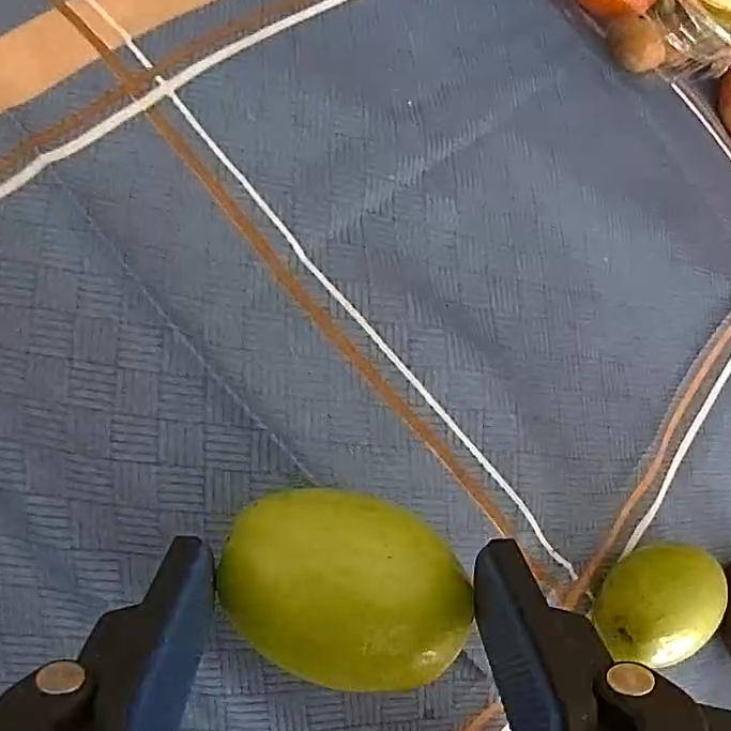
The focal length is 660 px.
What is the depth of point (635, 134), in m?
0.235
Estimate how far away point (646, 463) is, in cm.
20.1
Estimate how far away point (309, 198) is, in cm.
17.4
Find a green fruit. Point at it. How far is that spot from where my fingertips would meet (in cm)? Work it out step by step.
Where the fingertips would meet: pixel (334, 548), depth ≈ 13.1 cm
Green fruit: pixel (334, 584), depth ≈ 10.7 cm
Ahead = object depth − fingertip depth = 10.7 − 13.1 = -2.4 cm
Right of the fingertips ≈ 0.0 cm
Down from the fingertips ≈ 0.0 cm
Distance = √(ahead² + right² + down²) = √((-2.4)² + 0.0² + 0.0²) = 2.4 cm
